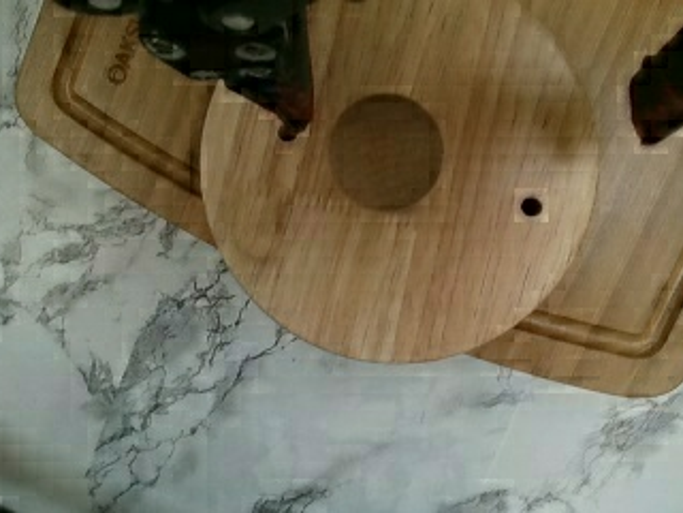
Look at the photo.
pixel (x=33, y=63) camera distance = 27.3 cm.
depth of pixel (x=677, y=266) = 25.5 cm.
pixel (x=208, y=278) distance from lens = 29.0 cm.
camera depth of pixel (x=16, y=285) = 30.1 cm.
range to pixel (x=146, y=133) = 27.0 cm.
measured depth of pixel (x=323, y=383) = 28.8 cm.
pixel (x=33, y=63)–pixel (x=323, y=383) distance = 18.1 cm.
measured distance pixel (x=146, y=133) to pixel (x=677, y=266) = 21.7 cm.
